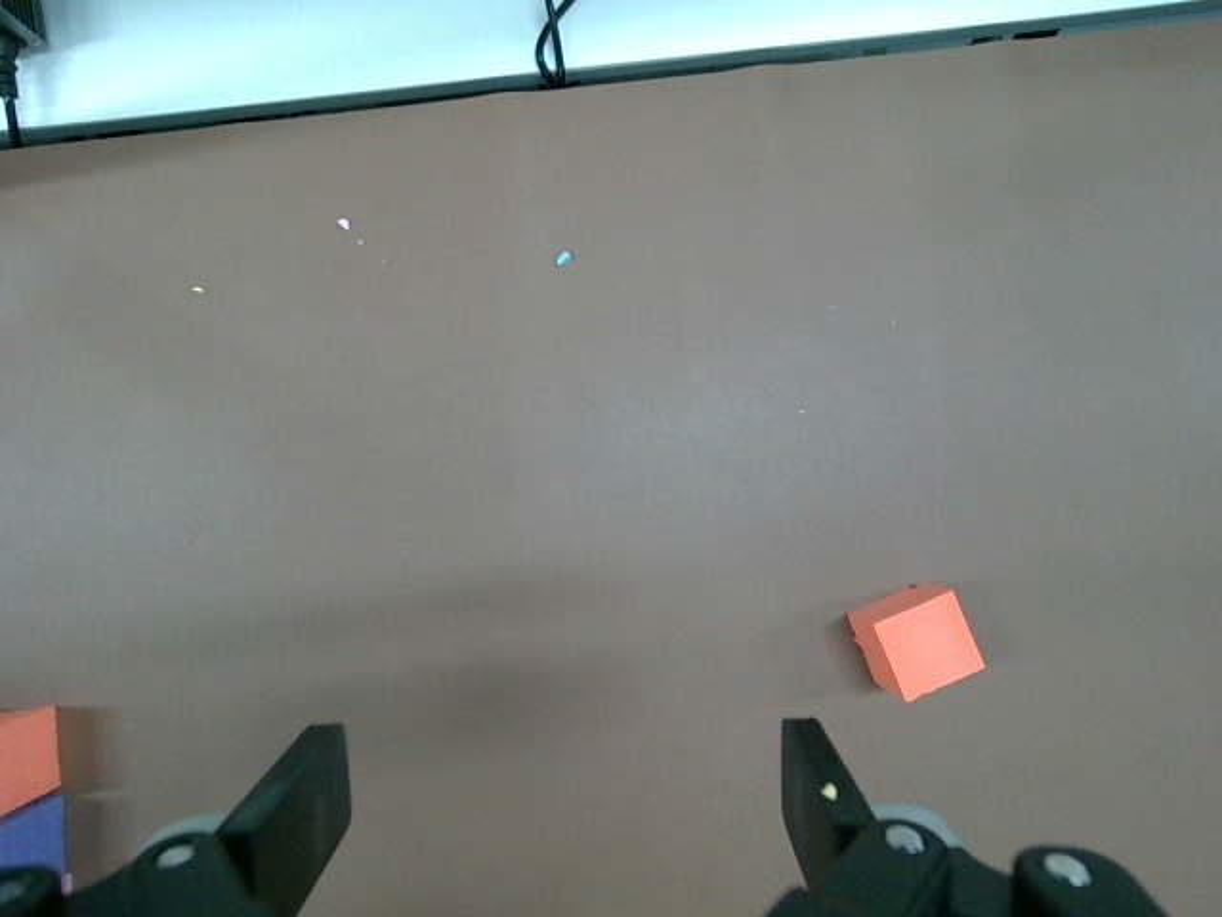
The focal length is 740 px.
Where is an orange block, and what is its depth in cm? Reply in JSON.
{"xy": [913, 635], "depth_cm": 50.9}
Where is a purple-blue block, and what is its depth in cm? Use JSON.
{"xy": [31, 831], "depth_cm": 53.3}
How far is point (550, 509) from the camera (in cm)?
57.3
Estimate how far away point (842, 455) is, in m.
0.576
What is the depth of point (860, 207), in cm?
58.5
